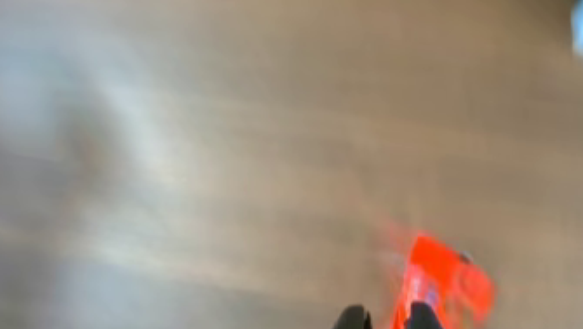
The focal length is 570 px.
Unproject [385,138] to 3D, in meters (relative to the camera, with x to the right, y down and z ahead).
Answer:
(0.069, -0.019, 0.409)

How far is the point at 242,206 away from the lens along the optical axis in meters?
0.404

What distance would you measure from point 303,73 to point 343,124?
0.159ft

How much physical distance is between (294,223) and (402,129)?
103 millimetres

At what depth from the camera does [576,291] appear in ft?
1.248

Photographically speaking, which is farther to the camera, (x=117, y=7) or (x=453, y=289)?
(x=117, y=7)

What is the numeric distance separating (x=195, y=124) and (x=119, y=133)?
52 mm

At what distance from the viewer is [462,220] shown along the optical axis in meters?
0.395

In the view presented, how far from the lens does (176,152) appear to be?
16.26 inches

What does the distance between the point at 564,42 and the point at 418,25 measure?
0.392ft

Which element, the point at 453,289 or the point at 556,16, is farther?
the point at 556,16

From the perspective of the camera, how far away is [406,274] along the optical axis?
389mm

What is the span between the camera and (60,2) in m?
0.439

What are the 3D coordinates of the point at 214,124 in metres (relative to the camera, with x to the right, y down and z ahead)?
(-0.052, -0.029, 0.416)

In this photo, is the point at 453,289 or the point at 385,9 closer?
the point at 453,289

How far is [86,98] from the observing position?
1.390 ft

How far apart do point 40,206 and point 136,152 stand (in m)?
0.069

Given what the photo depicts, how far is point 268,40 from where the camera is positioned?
42.7cm

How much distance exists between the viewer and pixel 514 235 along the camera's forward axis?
390mm

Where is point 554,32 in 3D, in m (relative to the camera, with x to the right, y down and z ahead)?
(0.209, -0.106, 0.419)

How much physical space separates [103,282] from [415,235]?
208mm
